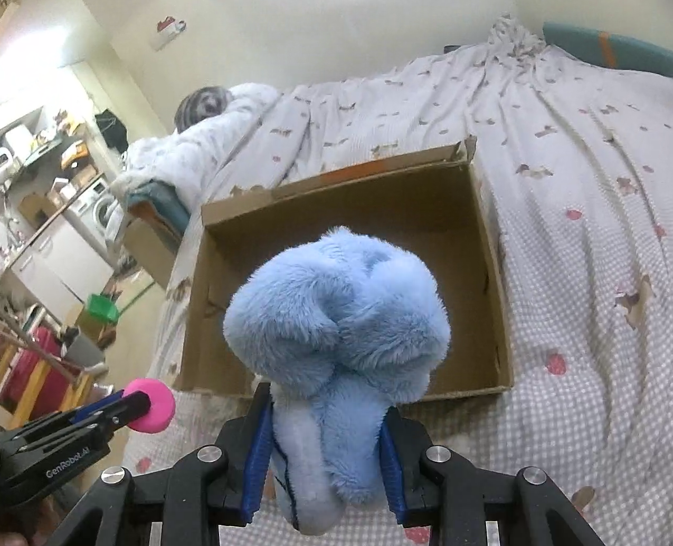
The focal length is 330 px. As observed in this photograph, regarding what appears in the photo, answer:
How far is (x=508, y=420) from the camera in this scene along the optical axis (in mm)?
208

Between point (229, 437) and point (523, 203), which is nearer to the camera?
point (229, 437)

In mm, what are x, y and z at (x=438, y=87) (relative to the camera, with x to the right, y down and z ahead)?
(364, -674, 988)

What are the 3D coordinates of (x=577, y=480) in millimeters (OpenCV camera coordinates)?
(179, 142, 150)

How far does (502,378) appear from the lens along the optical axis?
0.212m

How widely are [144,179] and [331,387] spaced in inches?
27.99

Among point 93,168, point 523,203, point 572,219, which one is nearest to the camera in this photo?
point 572,219

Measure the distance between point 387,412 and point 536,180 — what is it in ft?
1.512

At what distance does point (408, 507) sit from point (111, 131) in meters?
3.756

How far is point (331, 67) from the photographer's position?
149.8 centimetres

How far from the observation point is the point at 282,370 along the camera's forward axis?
89 mm

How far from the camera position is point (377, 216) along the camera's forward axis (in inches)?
13.02

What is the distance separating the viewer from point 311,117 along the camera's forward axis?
1.010m

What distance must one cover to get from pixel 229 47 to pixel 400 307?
1.899 m

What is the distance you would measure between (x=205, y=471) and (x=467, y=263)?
31.4 cm

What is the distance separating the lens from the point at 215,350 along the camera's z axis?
0.330 meters

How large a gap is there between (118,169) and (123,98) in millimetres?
961

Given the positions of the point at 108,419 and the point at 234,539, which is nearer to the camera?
the point at 108,419

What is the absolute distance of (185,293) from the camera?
1.885 ft

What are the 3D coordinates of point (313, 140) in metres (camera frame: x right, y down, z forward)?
(-0.066, -0.398, 0.915)

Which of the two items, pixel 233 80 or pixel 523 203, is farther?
pixel 233 80

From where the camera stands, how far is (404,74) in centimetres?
113.1

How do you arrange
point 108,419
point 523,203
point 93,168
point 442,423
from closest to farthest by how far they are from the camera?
point 108,419
point 442,423
point 523,203
point 93,168
